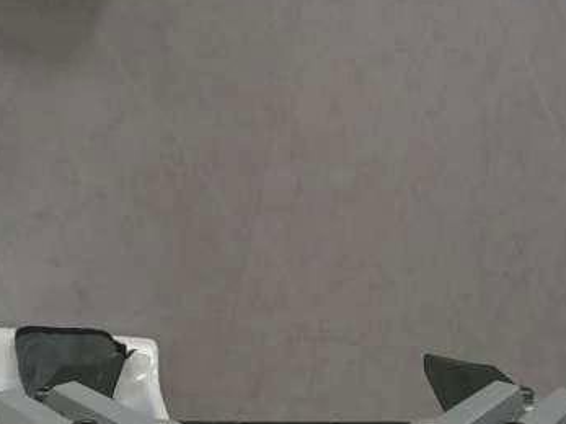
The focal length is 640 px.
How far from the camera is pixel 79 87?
534 millimetres

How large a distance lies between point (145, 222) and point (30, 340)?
5.68 inches

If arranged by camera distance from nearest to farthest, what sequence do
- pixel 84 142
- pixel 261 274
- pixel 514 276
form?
pixel 84 142
pixel 261 274
pixel 514 276

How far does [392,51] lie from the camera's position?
2.066 feet

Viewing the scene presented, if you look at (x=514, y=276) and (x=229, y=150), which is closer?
(x=229, y=150)

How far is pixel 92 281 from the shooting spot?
0.577 m

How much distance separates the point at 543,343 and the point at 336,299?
29.2 centimetres

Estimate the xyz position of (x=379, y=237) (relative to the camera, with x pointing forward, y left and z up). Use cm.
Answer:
(67.2, -10.0, -2.6)

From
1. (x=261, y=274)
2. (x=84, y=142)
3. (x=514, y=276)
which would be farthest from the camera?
(x=514, y=276)

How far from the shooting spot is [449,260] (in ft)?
2.330

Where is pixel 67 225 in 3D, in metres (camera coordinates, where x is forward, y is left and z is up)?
(0.558, 0.192, -0.012)

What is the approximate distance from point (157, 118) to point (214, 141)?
0.187ft

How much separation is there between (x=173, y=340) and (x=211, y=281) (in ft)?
0.226

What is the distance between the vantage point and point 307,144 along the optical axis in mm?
621

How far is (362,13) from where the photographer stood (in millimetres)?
610

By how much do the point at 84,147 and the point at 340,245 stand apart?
27.3 centimetres

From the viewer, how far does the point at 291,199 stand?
2.062 ft

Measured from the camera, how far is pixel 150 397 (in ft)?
1.795

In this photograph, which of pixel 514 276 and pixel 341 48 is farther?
pixel 514 276

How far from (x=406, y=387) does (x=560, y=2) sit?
448mm

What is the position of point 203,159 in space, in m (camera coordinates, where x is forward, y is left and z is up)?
(0.588, 0.074, 0.049)

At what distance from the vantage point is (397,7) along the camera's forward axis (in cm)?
62.1
